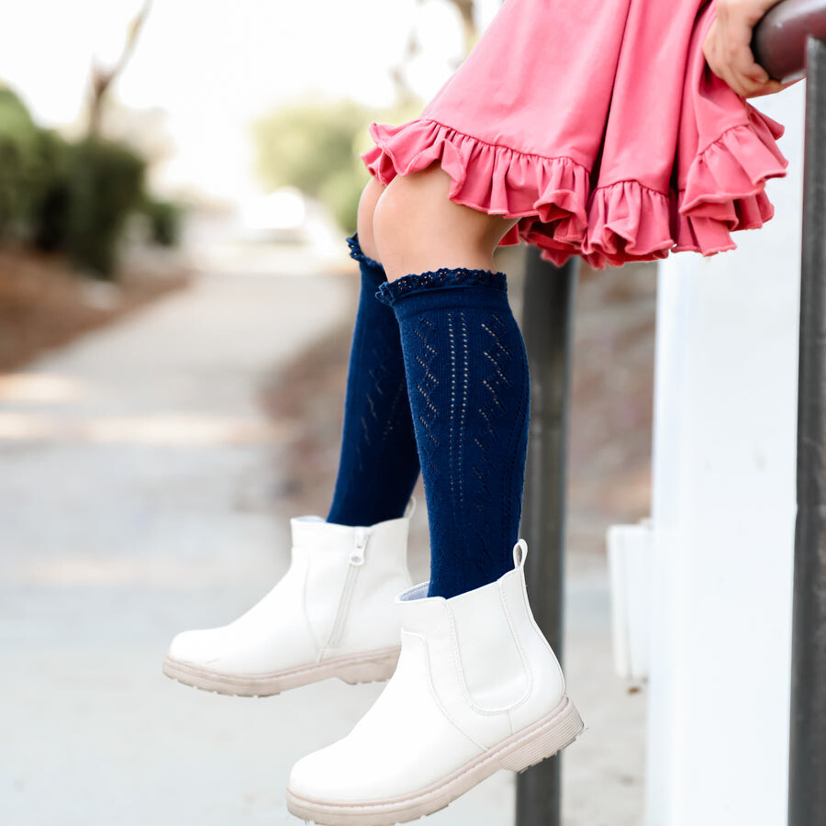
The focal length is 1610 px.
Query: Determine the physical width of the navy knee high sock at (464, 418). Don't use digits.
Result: seven centimetres
